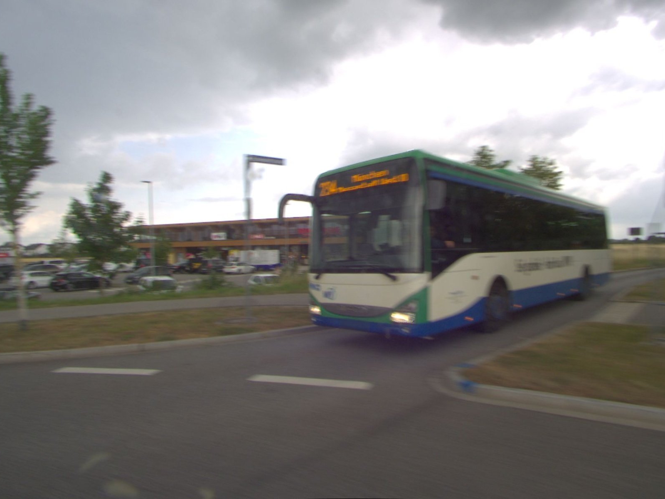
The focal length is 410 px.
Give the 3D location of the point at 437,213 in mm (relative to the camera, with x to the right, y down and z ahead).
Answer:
(1565, -521, 6006)

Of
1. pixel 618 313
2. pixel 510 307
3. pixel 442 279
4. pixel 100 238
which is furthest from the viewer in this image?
pixel 100 238

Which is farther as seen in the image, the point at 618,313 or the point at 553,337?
the point at 618,313

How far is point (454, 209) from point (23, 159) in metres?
8.16

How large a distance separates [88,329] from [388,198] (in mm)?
6902

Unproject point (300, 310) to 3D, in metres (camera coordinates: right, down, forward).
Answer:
(-0.85, 1.59, 11.08)

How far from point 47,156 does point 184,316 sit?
437cm

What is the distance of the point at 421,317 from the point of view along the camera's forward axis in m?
5.84

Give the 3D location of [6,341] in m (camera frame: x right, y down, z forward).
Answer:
(-5.91, 1.60, 7.72)

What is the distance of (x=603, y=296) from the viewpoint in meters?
12.4

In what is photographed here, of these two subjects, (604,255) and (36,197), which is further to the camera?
(604,255)

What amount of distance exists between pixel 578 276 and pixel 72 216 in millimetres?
19357

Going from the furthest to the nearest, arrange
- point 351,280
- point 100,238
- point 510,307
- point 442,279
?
point 100,238 → point 510,307 → point 351,280 → point 442,279

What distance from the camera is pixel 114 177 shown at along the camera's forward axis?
18364 millimetres

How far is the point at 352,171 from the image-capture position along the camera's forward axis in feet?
23.3

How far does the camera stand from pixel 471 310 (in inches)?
265

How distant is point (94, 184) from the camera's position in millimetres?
17457

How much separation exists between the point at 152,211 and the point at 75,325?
27.0m

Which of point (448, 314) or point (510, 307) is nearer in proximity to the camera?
point (448, 314)

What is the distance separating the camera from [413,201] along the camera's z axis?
603cm

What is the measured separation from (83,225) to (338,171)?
45.9ft

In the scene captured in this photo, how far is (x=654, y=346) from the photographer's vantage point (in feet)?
18.5

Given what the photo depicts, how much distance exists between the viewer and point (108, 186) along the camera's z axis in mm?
18230
